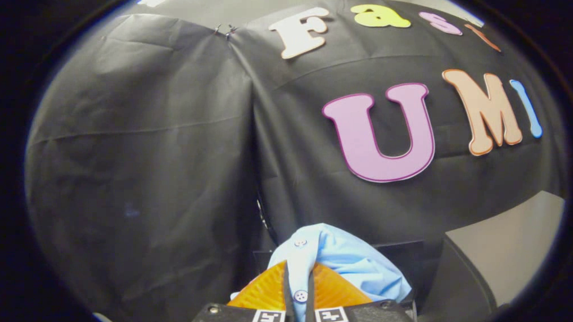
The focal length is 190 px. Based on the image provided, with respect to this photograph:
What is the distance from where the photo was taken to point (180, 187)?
0.373m

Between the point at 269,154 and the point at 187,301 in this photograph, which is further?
the point at 269,154

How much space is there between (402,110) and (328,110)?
0.222 metres

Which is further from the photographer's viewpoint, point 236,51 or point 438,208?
point 236,51

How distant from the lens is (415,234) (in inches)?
16.67

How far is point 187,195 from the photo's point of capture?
37.5cm

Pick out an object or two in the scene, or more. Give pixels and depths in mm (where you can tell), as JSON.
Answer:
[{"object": "black cloth wall", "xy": [160, 153], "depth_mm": 371}, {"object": "light blue buttoned shirt", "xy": [347, 255]}, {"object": "pale grey panel", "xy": [505, 249]}]

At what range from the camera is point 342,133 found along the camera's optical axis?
0.530 metres

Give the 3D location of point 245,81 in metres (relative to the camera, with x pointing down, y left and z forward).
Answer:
(-0.359, 0.162, 0.649)

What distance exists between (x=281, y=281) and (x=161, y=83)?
2.079ft

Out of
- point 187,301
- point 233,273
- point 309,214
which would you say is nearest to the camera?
point 187,301

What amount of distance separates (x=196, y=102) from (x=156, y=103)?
0.419 ft

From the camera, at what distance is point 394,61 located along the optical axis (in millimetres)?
429

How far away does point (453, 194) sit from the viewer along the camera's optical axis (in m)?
0.368

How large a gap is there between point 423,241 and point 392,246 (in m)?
0.062

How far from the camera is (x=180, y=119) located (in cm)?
44.0

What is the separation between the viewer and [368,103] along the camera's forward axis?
1.573 feet

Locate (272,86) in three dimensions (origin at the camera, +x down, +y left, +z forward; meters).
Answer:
(-0.323, 0.056, 0.644)
